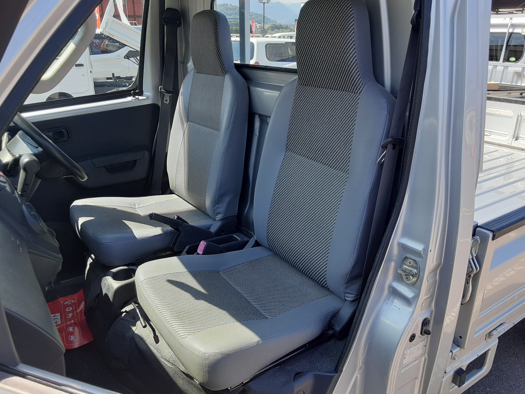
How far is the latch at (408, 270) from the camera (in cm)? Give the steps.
Edges: (408, 256), (409, 284)
Physical size ≈ 6.4 cm
Apparent size = √((409 - 408)² + (284 - 256)²) = 28 px
Focal length ≈ 410 px
Depth = focal length × physical size / apparent size = 410 × 6.4 / 28 = 93.7 cm
